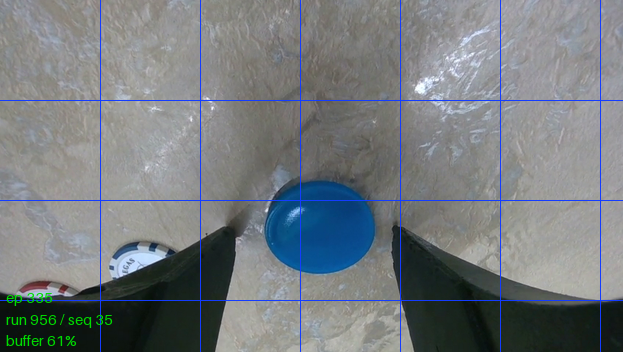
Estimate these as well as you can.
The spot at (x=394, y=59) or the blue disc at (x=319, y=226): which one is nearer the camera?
spot at (x=394, y=59)

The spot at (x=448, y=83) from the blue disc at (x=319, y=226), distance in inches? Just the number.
3.1

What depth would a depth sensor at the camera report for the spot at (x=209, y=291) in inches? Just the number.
4.3

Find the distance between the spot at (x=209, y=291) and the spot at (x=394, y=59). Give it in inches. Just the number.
4.1

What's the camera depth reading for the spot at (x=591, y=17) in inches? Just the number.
4.2

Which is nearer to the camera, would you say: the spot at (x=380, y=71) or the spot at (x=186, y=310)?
spot at (x=186, y=310)

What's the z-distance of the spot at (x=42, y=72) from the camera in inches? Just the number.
4.5

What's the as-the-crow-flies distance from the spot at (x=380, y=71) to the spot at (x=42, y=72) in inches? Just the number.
4.8

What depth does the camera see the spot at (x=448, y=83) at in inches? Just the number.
4.6

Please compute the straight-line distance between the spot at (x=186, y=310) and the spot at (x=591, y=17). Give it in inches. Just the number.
6.3

